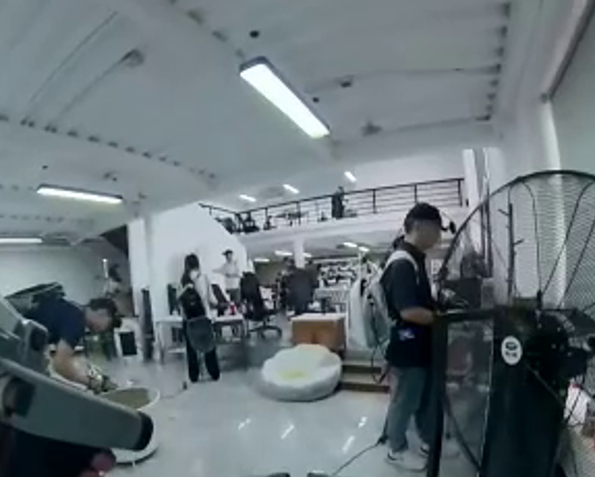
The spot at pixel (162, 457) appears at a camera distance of 186.6cm.
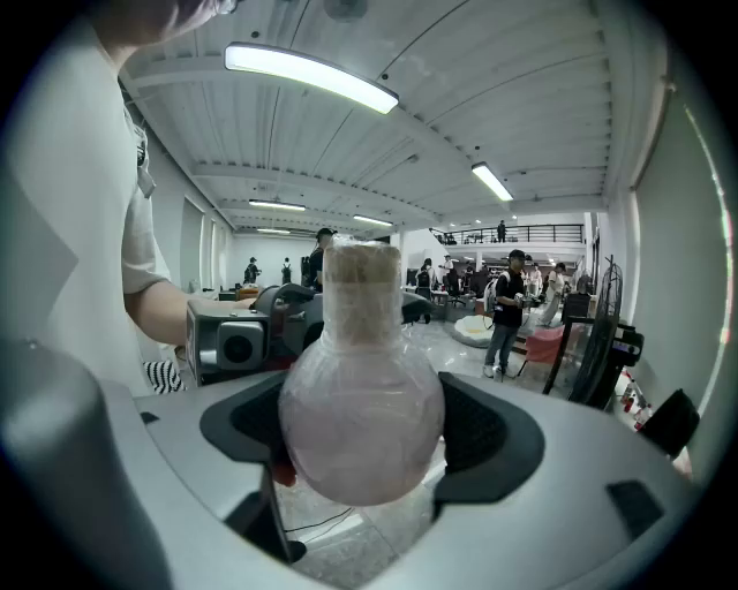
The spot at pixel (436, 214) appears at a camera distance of 448.3cm.
